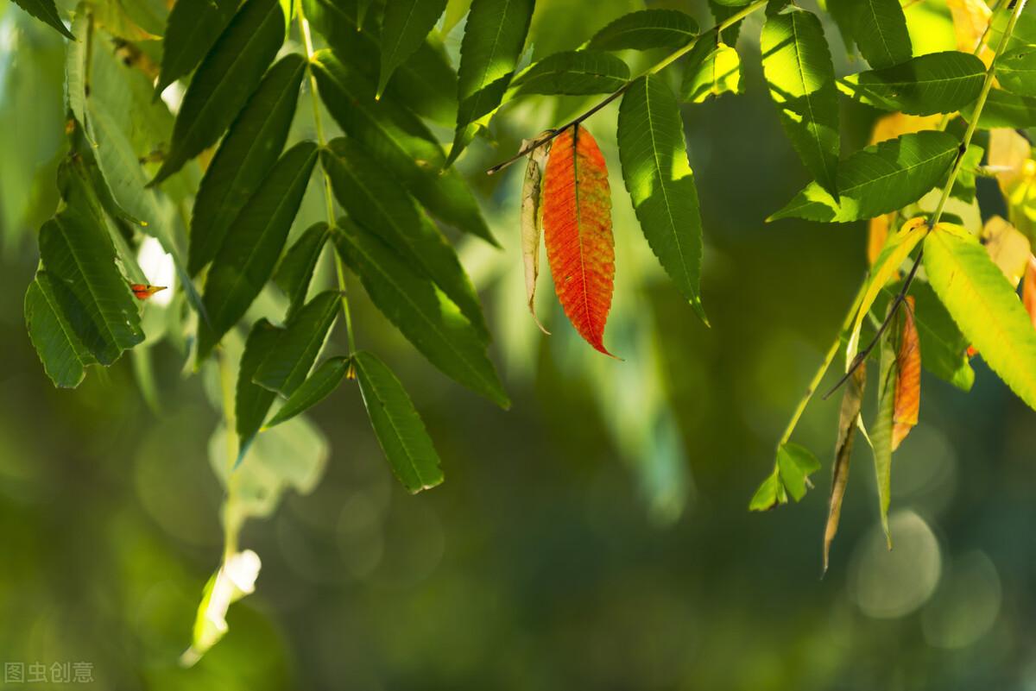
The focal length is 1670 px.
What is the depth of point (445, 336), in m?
0.617
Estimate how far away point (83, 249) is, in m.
0.565
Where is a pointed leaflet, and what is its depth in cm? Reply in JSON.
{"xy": [660, 182], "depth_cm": 54.1}
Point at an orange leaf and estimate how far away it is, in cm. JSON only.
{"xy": [580, 233], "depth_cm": 53.7}
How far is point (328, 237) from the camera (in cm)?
65.9
